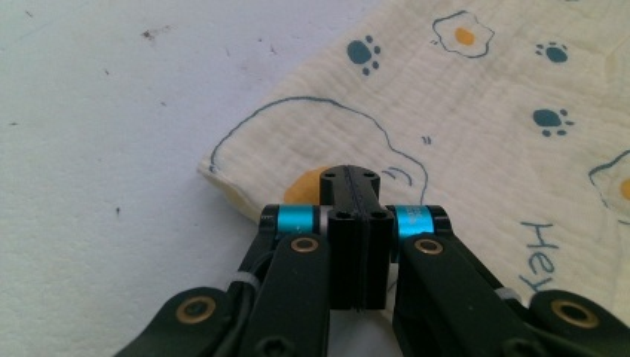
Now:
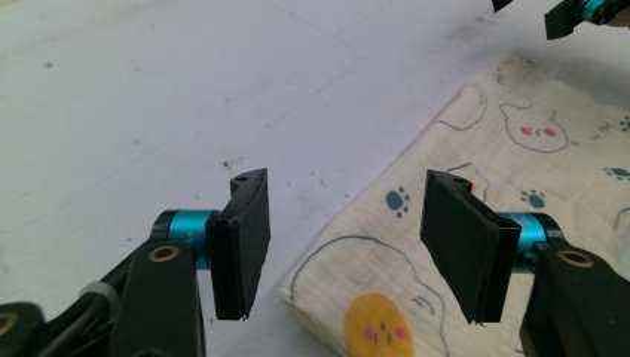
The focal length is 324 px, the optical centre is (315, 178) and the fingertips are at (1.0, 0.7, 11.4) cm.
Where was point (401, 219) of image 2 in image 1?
[369, 76]
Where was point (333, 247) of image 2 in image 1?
[274, 111]
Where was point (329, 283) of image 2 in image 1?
[265, 155]
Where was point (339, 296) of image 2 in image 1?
[279, 171]
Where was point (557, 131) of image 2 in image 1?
out of view
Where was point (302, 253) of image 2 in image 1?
[237, 126]
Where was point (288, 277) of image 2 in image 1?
[211, 147]
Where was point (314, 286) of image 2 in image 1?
[244, 156]
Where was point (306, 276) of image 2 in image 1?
[234, 144]
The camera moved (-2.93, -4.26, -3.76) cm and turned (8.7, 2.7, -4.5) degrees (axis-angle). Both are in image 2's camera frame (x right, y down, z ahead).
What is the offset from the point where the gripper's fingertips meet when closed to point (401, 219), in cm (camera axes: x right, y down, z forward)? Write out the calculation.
Match in image 1: (369, 76)
Lens distortion: small
Corrected for the turn = (369, 76) rotated by (-8.7, -2.7, 4.5) degrees = (357, 132)
Parallax in y = 132 - 219 = -87 px
Pixels from centre = 132 - 178 = -46 px
Depth = (focal length * move down - pixels from centre * move ahead) / parallax = (324 * (-4.26) - (-46) * (-3.76)) / (-87) = (-1380.24 - 172.96) / (-87) = -1553.2 / (-87) = 17.9 cm
Right of the camera = (x - centre x) * depth / focal length = (401 - 315) * 17.9 / 324 = 4.8 cm
Down from the camera = (y - centre y) * depth / focal length = (219 - 178) * 17.9 / 324 = 2.3 cm
From the fingertips = (right, down, depth) - fingertips = (4.8, 2.3, 17.9) - (1.0, 0.7, 11.4) = (3.8, 1.6, 6.5) cm
Between the fingers? no
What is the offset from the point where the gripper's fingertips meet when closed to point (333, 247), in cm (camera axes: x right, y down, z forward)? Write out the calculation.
Match in image 1: (274, 111)
Lens distortion: small
Corrected for the turn = (274, 111) rotated by (-8.7, -2.7, 4.5) degrees = (263, 157)
Parallax in y = 157 - 247 = -90 px
Pixels from centre = 157 - 178 = -21 px
Depth = (focal length * move down - pixels from centre * move ahead) / parallax = (324 * (-4.26) - (-21) * (-3.76)) / (-90) = (-1380.24 - 78.96) / (-90) = -1459.2 / (-90) = 16.2 cm
Right of the camera = (x - centre x) * depth / focal length = (333 - 315) * 16.2 / 324 = 0.9 cm
Down from the camera = (y - centre y) * depth / focal length = (247 - 178) * 16.2 / 324 = 3.4 cm
From the fingertips = (right, down, depth) - fingertips = (0.9, 3.4, 16.2) - (1.0, 0.7, 11.4) = (-0.1, 2.7, 4.8) cm
Between the fingers? no
